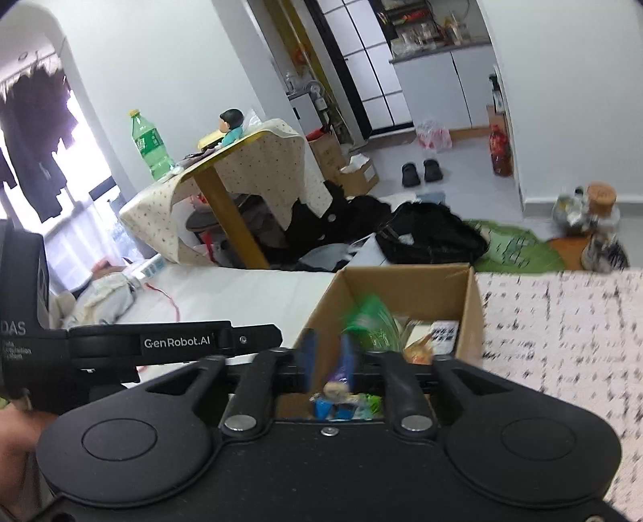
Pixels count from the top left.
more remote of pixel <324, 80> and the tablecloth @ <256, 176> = pixel <324, 80>
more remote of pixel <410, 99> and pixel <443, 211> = pixel <410, 99>
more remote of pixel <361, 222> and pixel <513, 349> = pixel <361, 222>
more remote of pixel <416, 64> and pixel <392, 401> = pixel <416, 64>
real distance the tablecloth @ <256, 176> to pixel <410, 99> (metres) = 1.65
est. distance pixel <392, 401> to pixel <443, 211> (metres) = 1.09
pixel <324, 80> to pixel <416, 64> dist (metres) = 1.16
